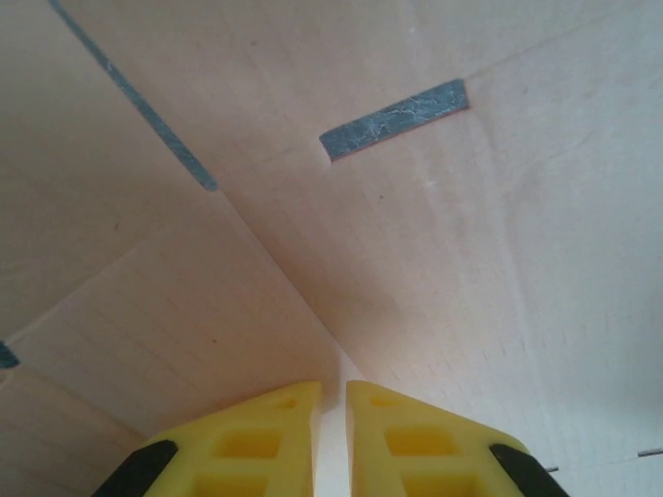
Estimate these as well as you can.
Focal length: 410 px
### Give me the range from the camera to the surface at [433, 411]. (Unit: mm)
74mm.

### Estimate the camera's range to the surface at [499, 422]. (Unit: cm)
12.1cm.

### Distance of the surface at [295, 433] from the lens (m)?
0.067m.

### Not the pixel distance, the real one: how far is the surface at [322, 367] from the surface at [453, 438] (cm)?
4.0cm.

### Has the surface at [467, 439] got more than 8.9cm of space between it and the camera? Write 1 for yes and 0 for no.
0

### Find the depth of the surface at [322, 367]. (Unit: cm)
10.0cm.

